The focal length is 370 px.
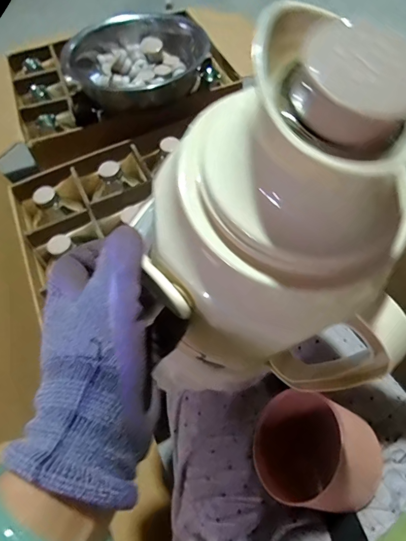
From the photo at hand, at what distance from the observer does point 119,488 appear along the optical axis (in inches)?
6.28

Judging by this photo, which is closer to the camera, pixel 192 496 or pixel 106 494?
pixel 106 494

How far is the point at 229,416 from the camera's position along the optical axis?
0.44 meters

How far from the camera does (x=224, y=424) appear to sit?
17.02 inches

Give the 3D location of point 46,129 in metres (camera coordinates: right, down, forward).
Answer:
(-0.400, -0.359, 0.939)

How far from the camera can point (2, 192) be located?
0.86 m

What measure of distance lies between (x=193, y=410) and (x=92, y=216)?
1.551 ft

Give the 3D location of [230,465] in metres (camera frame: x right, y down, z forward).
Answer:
(0.031, 0.218, 0.412)

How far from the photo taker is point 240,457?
1.359 ft

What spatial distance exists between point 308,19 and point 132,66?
0.93 m

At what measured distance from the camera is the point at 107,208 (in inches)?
31.17

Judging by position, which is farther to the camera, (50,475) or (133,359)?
(133,359)

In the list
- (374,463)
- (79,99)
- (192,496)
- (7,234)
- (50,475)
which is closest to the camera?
(50,475)

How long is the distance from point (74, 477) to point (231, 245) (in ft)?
0.38

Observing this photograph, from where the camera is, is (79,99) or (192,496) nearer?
(192,496)

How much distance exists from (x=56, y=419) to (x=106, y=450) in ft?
0.08

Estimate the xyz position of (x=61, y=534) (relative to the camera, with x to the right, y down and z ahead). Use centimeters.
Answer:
(-5.5, 10.3, 14.4)

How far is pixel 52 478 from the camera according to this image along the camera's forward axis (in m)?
0.14

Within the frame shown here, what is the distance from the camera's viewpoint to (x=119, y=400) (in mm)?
164

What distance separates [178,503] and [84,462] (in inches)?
14.19

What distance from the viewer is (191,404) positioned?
448 millimetres

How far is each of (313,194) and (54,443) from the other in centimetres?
14.8

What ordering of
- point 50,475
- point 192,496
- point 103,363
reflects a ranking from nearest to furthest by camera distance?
point 50,475 → point 103,363 → point 192,496
